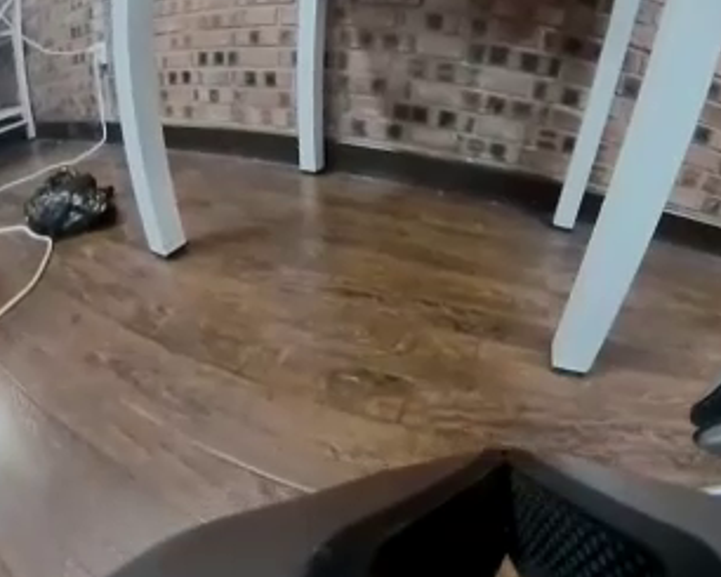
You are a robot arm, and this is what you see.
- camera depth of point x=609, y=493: 6 centimeters.
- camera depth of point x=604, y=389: 38 centimeters.
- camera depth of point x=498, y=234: 75 centimeters.
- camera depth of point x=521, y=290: 57 centimeters.
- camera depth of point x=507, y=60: 71 centimeters.
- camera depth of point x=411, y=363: 46 centimeters.
